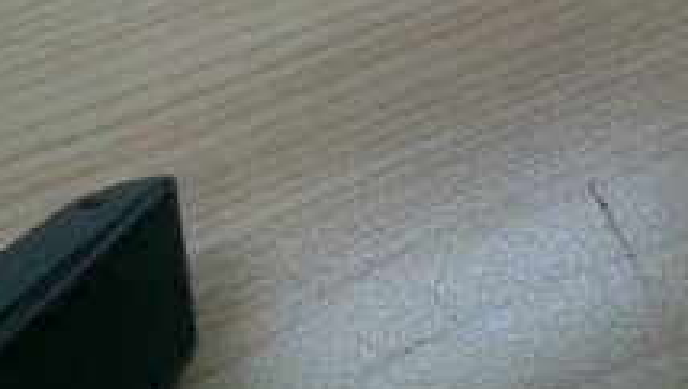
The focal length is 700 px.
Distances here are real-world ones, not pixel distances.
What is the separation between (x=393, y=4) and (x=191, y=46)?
0.115ft

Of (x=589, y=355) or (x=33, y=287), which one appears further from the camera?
(x=589, y=355)

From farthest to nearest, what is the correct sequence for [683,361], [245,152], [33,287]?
[245,152], [683,361], [33,287]

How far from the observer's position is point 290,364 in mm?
99

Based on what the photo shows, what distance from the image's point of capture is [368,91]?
115mm

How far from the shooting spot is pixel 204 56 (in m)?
0.123

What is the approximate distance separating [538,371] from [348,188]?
3.9 cm

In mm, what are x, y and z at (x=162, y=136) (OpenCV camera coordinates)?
(-28, -9, 117)

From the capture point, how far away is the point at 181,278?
0.088m

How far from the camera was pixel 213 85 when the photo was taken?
12.0 centimetres

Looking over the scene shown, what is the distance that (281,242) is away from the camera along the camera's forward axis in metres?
0.107

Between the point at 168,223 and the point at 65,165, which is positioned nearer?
the point at 168,223

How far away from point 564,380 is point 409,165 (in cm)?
3.9

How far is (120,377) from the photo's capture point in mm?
77

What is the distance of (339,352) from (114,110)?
0.181ft

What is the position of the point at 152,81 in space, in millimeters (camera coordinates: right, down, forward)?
(-31, -19, 122)

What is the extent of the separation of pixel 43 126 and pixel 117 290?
2.19 inches

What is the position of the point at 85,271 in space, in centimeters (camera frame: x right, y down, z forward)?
(-2.4, 0.7, 7.2)

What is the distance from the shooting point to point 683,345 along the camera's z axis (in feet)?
0.297

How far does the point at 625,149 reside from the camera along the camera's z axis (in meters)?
0.104

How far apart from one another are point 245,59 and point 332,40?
1.5 cm

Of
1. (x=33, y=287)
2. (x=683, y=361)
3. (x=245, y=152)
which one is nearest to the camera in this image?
(x=33, y=287)
